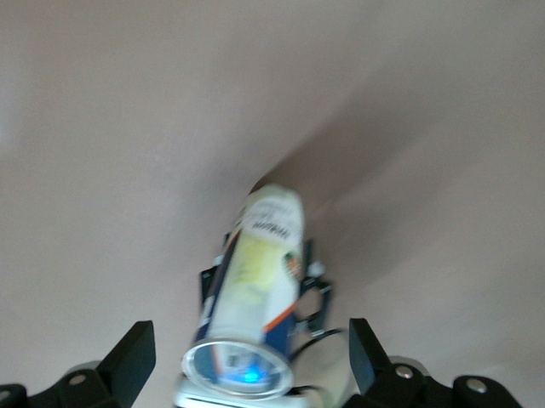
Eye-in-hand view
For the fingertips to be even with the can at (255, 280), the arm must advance 9.1 centimeters.
